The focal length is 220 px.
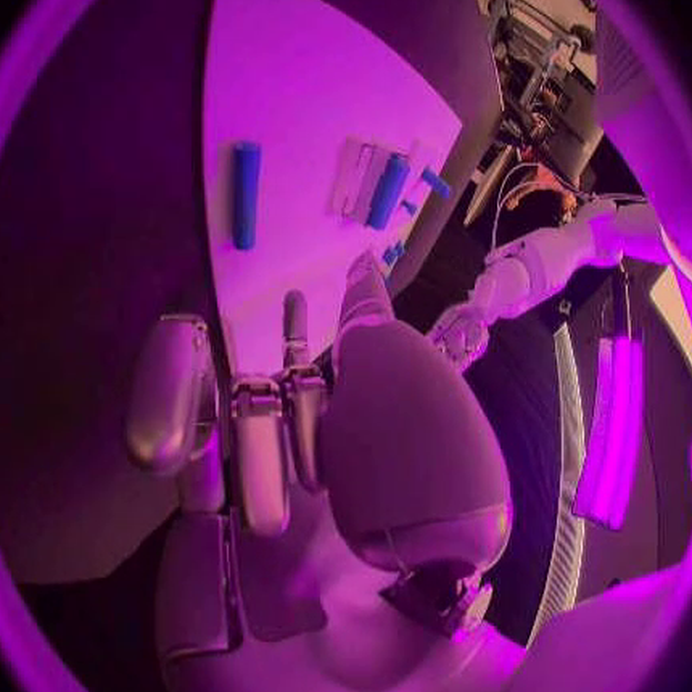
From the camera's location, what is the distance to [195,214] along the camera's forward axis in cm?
9.6

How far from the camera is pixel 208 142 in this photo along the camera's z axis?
2.87 inches

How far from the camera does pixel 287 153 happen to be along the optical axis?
112 millimetres

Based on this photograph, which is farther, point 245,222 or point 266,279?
point 266,279

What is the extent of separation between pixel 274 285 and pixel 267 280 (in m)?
0.011

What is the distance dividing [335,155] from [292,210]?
0.048 m

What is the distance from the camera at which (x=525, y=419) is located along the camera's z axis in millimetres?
1218

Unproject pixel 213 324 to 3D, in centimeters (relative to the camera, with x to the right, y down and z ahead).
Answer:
(-10.8, -1.5, 15.5)

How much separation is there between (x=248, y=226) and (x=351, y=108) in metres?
0.102

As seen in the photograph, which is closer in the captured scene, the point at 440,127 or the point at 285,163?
the point at 285,163

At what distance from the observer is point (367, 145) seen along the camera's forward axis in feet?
0.467

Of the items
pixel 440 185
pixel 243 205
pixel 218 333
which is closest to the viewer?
pixel 243 205

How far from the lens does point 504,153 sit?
3.250 ft

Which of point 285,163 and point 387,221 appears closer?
point 285,163

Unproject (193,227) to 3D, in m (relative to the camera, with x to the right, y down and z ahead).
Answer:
(-0.088, -0.056, 0.100)

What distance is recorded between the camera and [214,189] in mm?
91

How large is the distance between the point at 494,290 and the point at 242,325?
390 millimetres

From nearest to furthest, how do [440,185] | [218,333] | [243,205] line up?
[243,205], [218,333], [440,185]

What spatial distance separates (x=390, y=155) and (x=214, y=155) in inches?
5.62

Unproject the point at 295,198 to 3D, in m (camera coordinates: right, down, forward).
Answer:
(-0.036, -0.086, 0.142)

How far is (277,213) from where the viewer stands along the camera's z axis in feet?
0.454

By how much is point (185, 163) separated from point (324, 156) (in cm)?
9.5

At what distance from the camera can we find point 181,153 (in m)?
0.069
